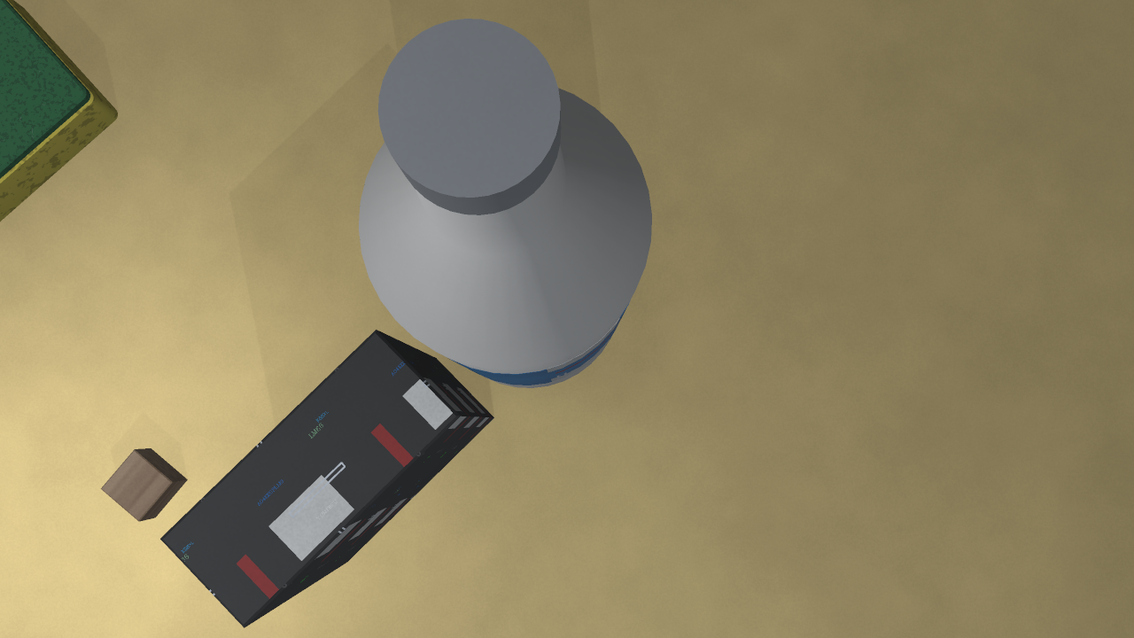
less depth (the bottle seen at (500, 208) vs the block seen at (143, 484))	the bottle
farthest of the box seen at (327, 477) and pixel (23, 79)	pixel (23, 79)
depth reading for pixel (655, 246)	50.1 centimeters
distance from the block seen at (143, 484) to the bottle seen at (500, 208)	31.4 centimeters
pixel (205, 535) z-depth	33.5 centimeters
